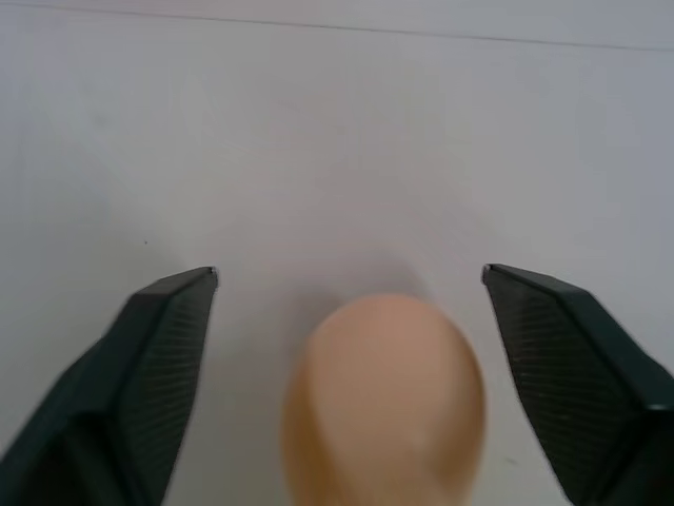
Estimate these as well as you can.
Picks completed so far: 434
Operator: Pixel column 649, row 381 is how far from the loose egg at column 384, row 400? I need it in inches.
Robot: about 1.6 in
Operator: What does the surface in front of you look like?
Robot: It is a plain, pale grey or white surface with a thin line across it near the top of the view.
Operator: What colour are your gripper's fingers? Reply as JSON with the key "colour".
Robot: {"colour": "black"}
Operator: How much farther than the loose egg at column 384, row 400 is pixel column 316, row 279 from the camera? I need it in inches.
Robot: about 1.6 in
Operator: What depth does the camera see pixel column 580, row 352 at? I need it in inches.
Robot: about 2.5 in
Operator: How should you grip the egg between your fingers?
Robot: Gently, without squeezing hard
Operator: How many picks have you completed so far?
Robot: 434 picks
